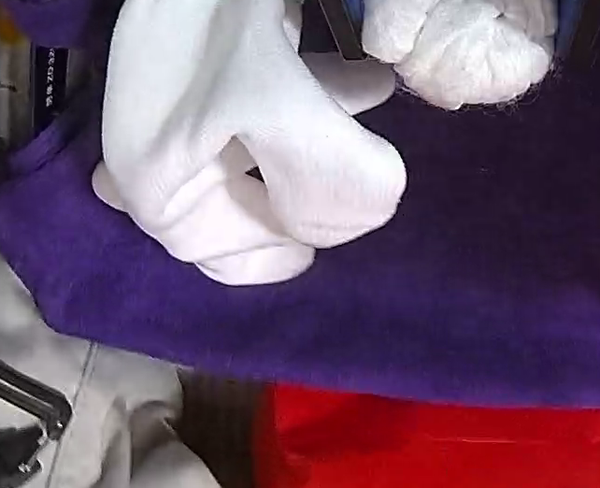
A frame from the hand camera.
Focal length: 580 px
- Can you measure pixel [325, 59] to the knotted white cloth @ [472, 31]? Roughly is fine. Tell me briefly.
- Roughly 40 mm in a straight line.
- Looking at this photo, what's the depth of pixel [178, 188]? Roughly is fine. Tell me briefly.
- 114 mm.
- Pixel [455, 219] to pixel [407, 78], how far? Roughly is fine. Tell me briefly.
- Roughly 92 mm.
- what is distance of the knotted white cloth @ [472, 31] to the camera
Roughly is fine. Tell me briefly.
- About 99 mm.
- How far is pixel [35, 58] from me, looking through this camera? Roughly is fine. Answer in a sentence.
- Pixel [35, 58] sits about 138 mm away.
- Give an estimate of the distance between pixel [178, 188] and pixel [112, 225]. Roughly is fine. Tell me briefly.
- approx 71 mm
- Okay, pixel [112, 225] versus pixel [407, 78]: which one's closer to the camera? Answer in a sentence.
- It looks like pixel [407, 78] is nearer.
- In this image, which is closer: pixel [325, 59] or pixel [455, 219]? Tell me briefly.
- Closer: pixel [325, 59]
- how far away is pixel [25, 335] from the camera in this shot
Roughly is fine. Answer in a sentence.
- I'd estimate 181 mm.
